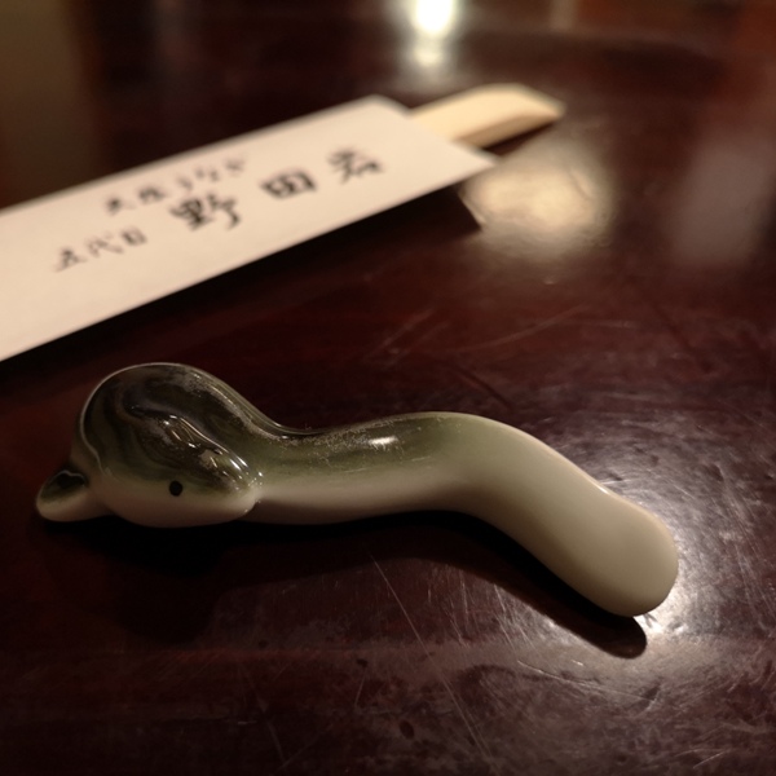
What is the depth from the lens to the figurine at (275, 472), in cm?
9.1
